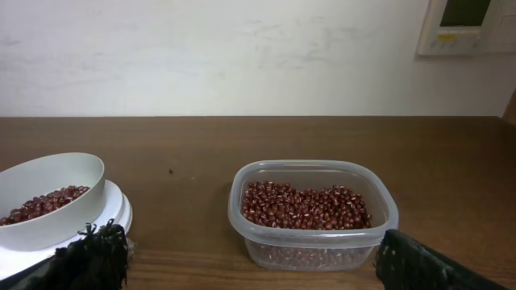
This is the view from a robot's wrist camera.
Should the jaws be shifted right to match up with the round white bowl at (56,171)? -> no
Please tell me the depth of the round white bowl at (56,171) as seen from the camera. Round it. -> 32 centimeters
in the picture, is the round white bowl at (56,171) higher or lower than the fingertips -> higher
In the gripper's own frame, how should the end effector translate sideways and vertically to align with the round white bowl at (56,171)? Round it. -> left 24 centimeters and down 9 centimeters
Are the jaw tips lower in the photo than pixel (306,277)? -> no
